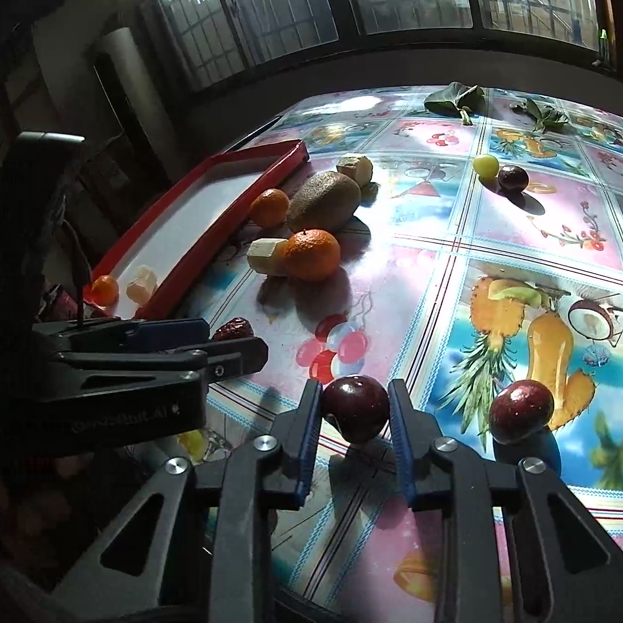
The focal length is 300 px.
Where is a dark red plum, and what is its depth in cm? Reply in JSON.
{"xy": [355, 407], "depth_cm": 10.5}
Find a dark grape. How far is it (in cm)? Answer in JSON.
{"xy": [513, 178], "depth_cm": 20.1}
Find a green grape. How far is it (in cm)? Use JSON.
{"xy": [485, 165], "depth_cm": 22.1}
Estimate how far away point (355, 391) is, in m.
0.108
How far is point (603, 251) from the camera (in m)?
0.156
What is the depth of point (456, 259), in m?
0.180
